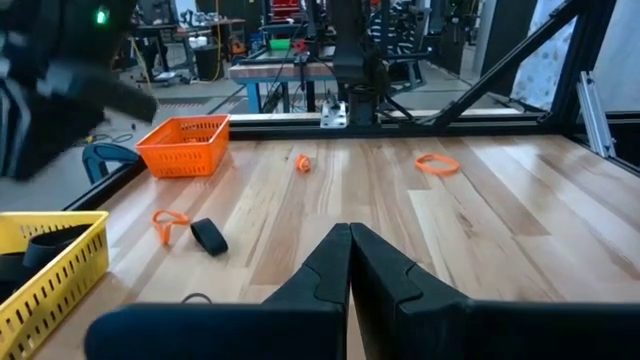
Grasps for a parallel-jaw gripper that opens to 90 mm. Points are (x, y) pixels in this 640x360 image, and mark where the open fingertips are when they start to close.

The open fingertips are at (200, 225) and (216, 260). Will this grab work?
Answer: Yes

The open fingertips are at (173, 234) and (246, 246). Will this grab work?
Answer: No

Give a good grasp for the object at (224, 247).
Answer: [[190, 248], [227, 232]]

